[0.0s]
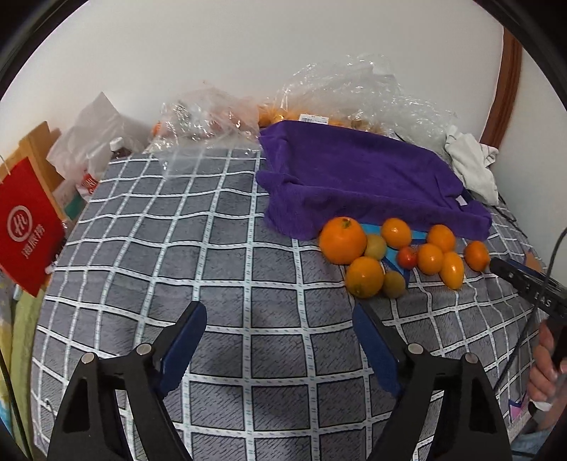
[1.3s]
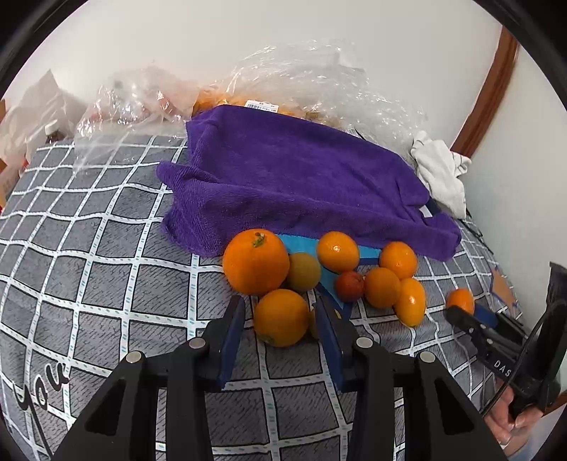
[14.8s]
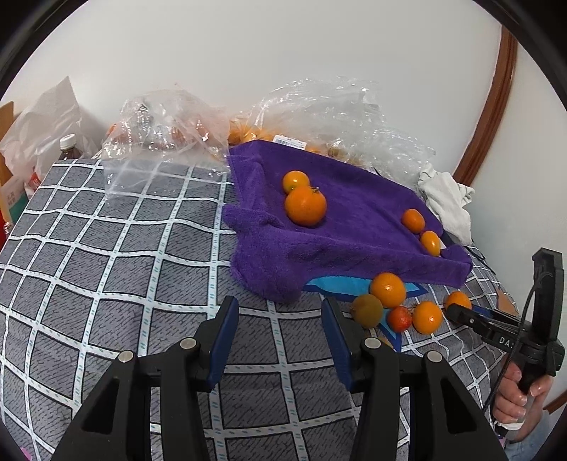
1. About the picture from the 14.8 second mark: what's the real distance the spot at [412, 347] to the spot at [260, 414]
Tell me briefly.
Close to 14.3 cm.
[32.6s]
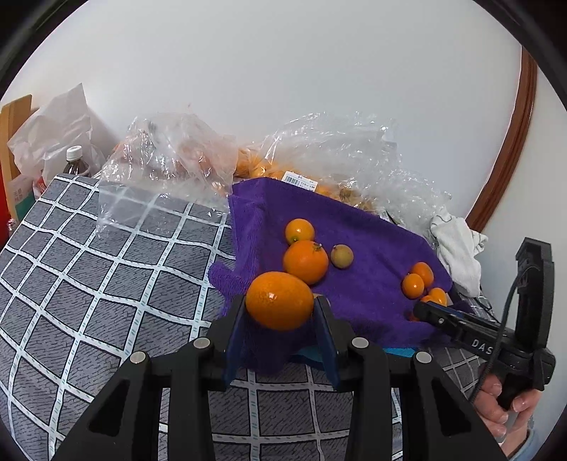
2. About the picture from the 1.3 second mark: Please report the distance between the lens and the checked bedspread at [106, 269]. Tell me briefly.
The checked bedspread at [106, 269] sits about 11.5 cm away.
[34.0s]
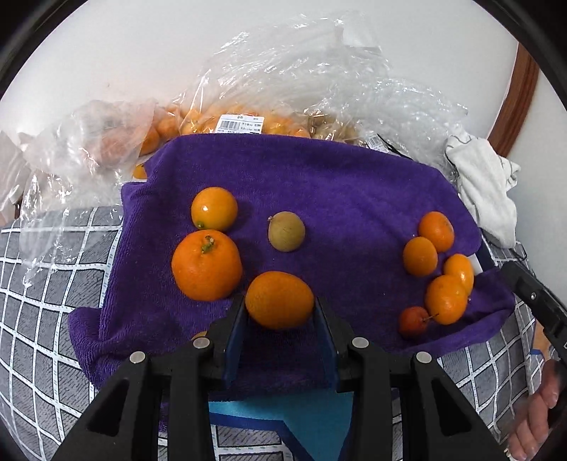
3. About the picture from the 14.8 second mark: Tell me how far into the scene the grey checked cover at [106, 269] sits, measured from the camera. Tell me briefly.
Estimated at 12.2 cm.
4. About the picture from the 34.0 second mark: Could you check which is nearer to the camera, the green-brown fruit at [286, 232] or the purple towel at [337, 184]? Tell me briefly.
Pretty sure it's the green-brown fruit.
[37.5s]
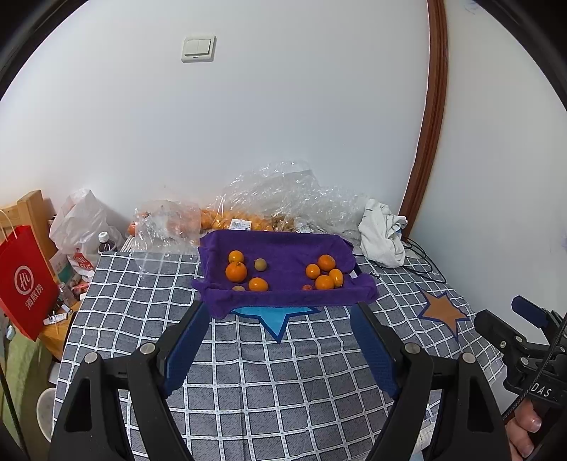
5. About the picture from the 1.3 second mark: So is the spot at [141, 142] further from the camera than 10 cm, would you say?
Yes.
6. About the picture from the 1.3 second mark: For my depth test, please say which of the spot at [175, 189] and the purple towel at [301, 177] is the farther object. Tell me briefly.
The purple towel at [301, 177] is more distant.
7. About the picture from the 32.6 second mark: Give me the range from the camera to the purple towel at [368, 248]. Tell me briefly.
About 30.7 cm.
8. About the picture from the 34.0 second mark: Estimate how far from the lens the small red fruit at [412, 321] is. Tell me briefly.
It's about 12.2 cm away.
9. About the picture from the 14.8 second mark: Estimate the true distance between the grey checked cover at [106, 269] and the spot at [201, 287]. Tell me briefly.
Around 7.6 cm.
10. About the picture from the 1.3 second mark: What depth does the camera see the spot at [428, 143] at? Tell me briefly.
It's roughly 37.5 cm from the lens.
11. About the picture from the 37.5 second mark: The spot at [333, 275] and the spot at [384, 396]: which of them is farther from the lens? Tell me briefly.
Probably the spot at [333, 275].
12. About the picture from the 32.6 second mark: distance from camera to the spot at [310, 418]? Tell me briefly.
I'd estimate 11.1 cm.
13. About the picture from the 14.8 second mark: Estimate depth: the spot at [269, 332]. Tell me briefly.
I'd estimate 13.4 cm.
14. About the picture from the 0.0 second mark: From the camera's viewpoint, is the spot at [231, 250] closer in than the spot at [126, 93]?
Yes.
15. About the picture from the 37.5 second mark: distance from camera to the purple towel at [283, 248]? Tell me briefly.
Around 54.8 cm.
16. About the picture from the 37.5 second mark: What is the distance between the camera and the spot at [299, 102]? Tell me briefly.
Close to 52.0 cm.
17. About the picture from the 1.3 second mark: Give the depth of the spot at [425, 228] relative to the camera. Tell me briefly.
Approximately 20.2 cm.
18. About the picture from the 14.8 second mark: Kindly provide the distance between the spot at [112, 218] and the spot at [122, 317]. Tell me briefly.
The distance is about 10.3 cm.
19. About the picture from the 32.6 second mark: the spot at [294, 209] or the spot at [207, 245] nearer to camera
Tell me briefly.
The closer one is the spot at [207, 245].
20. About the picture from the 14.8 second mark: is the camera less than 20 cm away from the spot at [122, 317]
Yes.
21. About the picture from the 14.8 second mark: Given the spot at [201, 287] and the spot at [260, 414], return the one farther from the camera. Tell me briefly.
That would be the spot at [201, 287].
